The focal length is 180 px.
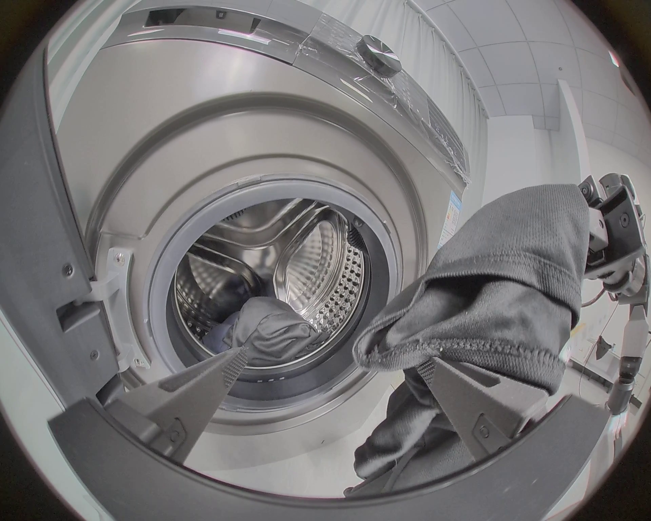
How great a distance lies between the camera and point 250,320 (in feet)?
1.114

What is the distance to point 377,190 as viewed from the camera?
20.3 cm

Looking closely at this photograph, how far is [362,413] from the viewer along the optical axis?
374mm

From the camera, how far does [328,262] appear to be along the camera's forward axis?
573 millimetres

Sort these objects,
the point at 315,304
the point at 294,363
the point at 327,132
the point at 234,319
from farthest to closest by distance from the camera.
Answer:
the point at 315,304
the point at 234,319
the point at 294,363
the point at 327,132

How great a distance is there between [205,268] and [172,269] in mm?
323

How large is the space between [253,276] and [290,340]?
0.205 metres

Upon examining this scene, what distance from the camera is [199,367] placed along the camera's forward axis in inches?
2.40

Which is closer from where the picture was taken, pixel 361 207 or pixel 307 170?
pixel 307 170

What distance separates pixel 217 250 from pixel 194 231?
1.044ft

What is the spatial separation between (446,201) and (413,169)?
4.64 inches

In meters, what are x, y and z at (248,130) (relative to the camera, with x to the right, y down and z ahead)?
(-0.065, -0.110, 0.121)

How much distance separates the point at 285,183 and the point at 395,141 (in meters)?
0.147

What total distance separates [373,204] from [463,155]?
28.0 cm

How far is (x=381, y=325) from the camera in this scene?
0.094 meters

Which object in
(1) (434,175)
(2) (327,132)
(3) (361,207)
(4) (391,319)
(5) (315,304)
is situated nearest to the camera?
(4) (391,319)

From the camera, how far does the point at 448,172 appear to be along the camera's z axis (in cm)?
25.0

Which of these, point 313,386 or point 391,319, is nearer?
point 391,319

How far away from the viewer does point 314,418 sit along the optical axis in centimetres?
26.8

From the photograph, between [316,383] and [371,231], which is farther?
[316,383]

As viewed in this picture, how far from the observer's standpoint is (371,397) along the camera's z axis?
0.355m

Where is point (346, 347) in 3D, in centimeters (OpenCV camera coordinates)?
(4.0, 16.9, 31.2)

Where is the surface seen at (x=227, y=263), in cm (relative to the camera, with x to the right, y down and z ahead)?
(-24.9, 0.9, 41.1)
